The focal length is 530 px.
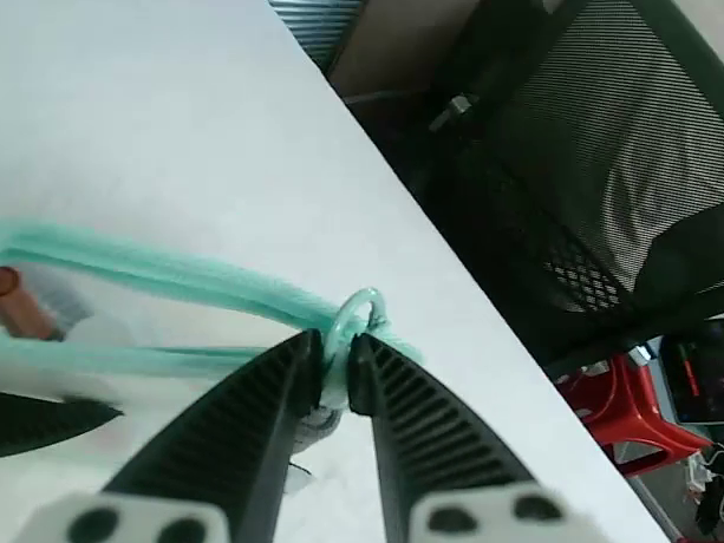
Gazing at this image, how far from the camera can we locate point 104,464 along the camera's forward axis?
0.933ft

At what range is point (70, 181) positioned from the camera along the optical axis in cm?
35.2

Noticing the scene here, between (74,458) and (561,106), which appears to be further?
(561,106)

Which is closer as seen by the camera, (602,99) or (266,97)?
(266,97)

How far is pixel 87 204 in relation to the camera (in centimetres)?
35.1

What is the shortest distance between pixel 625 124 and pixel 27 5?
64.2cm

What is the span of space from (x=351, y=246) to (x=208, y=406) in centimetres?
35.2

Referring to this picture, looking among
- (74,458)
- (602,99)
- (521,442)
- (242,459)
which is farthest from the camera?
(602,99)

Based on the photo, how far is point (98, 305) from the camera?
1.058 ft

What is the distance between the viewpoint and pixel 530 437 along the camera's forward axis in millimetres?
453

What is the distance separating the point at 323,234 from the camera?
0.443 meters

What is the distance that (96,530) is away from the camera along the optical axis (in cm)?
7.2

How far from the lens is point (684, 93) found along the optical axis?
624mm

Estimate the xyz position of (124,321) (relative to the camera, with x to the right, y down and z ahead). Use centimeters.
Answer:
(-14.4, 3.0, 32.6)

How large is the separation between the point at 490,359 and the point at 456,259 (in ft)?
0.334

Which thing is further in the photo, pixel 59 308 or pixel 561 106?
pixel 561 106

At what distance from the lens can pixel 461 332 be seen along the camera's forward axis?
0.471 m

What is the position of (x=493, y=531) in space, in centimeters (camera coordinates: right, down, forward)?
(1.8, 3.6, 7.4)

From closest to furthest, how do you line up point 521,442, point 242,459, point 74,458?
1. point 242,459
2. point 74,458
3. point 521,442

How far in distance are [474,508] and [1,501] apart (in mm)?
270

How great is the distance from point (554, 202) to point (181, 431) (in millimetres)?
735

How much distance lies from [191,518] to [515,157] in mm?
778

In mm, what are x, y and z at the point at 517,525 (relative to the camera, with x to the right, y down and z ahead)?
(22, 36, 75)
